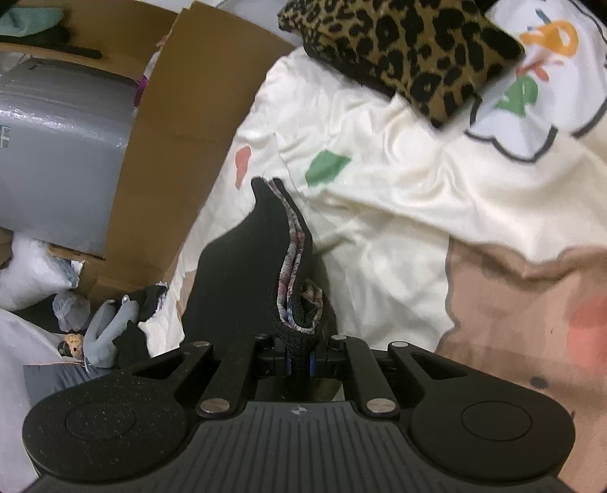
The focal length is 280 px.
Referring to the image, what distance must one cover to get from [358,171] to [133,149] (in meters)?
0.488

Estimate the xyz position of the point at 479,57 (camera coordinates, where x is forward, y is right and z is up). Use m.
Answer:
(0.108, 0.106, 0.117)

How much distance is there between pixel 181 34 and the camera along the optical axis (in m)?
0.292

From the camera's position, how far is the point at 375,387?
0.063 meters

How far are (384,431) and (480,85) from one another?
179mm

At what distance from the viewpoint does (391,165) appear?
0.590 ft

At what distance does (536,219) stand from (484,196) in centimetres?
3.3

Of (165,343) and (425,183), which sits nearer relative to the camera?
(425,183)

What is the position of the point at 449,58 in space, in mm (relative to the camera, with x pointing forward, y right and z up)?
(129, 97, 129)

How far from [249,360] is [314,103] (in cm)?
28.8

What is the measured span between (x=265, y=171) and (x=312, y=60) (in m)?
0.165

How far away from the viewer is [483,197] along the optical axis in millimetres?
126

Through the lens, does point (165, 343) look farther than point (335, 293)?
Yes

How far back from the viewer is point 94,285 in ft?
2.507

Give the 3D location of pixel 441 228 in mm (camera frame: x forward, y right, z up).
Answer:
(140, 77, 15)

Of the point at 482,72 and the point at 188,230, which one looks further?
the point at 188,230

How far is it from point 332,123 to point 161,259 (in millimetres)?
726

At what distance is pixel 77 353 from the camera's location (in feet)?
2.356

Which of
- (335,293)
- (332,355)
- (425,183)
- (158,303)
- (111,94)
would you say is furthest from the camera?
(158,303)

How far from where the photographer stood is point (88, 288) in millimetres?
764

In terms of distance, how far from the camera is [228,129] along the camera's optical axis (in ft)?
1.603

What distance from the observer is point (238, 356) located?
3.22 inches

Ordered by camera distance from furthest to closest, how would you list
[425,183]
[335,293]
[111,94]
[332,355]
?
[111,94]
[335,293]
[425,183]
[332,355]
